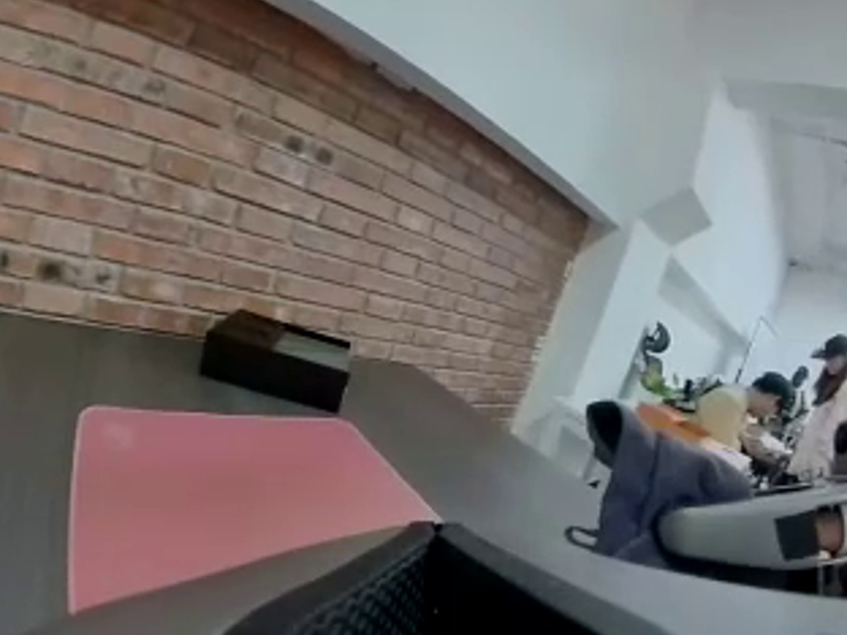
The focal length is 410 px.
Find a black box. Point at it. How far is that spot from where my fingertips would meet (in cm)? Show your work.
Where the fingertips would meet: pixel (454, 517), depth ≈ 11.0 cm
Black box: pixel (275, 356), depth ≈ 64.9 cm
Ahead = object depth − fingertip depth = 64.9 − 11.0 = 53.9 cm
Right of the fingertips ≈ -25.7 cm
Down from the fingertips ≈ -0.8 cm
Total distance = √(ahead² + right² + down²) = √(53.9² + (-25.7)² + (-0.8)²) = 59.7 cm
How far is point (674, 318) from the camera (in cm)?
237.5
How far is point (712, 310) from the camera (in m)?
2.59
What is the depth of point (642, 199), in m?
1.34
